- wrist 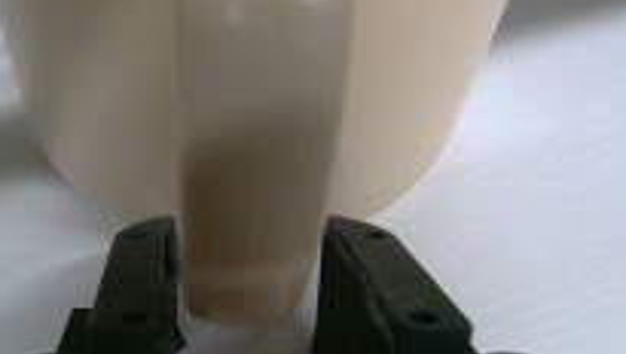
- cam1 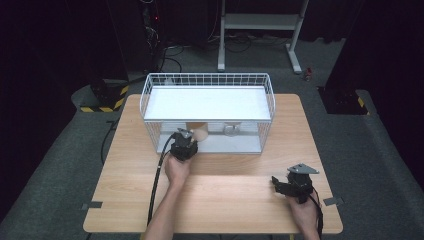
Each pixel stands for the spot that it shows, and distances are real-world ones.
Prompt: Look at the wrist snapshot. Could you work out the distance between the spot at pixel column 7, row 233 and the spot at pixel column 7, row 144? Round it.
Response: 0.02 meters

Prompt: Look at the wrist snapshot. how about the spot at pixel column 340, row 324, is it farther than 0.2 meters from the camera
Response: no

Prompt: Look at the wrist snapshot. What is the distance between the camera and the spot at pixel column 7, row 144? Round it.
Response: 0.13 meters

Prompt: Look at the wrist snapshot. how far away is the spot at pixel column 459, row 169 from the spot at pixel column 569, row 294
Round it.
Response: 0.03 meters

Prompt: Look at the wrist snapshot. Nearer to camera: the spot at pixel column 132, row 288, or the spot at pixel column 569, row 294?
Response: the spot at pixel column 132, row 288

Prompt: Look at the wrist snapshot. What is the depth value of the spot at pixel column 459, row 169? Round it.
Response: 0.14 meters

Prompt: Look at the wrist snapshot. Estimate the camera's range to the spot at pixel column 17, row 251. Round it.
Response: 0.12 meters

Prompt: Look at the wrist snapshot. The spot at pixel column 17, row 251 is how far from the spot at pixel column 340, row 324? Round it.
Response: 0.07 meters

